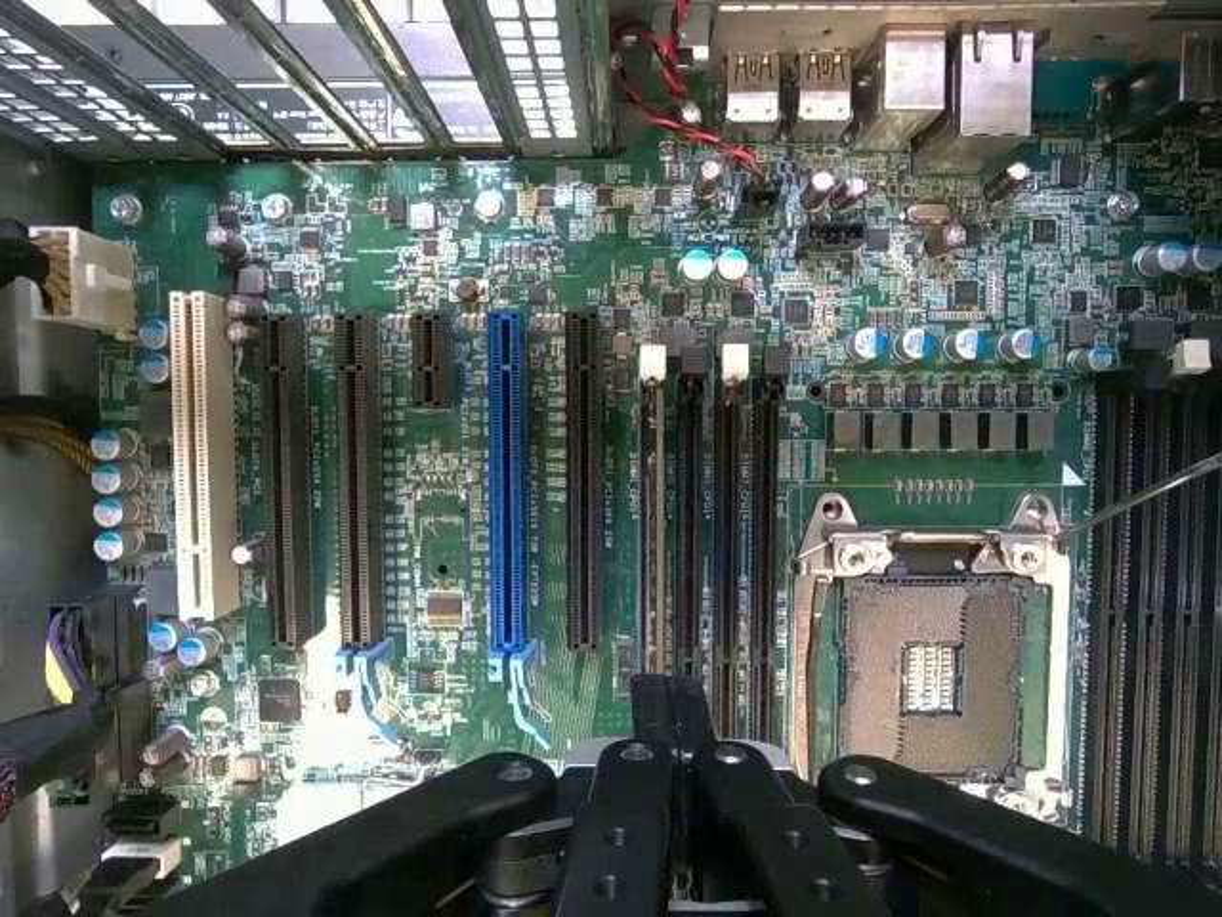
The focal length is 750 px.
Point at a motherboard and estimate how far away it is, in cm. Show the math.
Location: (506, 438)
Edge pixels: (140, 500), (1097, 443)
Apparent span = sqrt((1097 - 140)^2 + (500 - 443)^2) = 959 px
Real span: about 26.3 cm
Depth = focal length * real span / apparent span = 750 * 26.3 / 959 = 20.6 cm
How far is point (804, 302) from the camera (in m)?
0.20
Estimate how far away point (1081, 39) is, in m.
0.17
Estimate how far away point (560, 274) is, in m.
0.20
